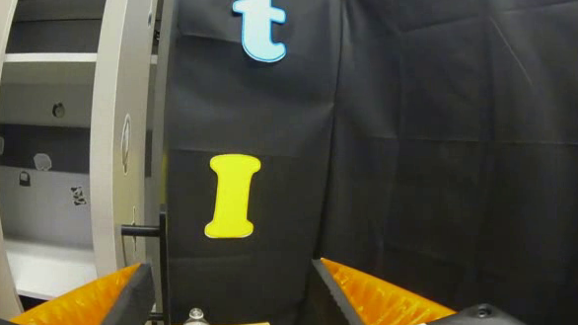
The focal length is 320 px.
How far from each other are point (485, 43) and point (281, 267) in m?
0.907

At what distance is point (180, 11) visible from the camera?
0.743 meters

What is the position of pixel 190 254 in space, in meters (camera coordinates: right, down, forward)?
(-0.253, 0.289, 0.798)

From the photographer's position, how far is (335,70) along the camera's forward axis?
3.248ft

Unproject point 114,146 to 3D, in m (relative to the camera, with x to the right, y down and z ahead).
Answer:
(-0.092, -0.008, 0.150)

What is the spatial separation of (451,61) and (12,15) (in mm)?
953

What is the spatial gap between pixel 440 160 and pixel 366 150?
239 mm

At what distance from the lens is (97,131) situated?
14.1 cm

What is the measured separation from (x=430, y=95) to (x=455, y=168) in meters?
0.228

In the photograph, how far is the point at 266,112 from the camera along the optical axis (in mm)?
872

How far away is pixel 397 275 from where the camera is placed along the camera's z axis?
0.793 metres

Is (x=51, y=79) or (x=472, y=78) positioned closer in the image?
(x=51, y=79)

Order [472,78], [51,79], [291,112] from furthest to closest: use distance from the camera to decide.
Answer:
[291,112], [472,78], [51,79]

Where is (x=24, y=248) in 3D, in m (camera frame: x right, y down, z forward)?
(-0.551, 0.241, 0.485)

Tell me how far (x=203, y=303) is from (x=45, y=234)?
49.7 cm

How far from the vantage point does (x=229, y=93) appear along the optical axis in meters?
0.817

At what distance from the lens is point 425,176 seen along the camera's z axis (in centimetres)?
77.8

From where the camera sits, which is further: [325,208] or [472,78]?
[325,208]

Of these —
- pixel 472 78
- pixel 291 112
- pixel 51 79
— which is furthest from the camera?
pixel 291 112

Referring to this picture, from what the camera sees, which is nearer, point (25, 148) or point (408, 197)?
point (25, 148)

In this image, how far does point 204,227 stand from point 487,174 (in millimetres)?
733

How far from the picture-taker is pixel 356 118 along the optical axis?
3.135ft

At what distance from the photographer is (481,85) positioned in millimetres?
667
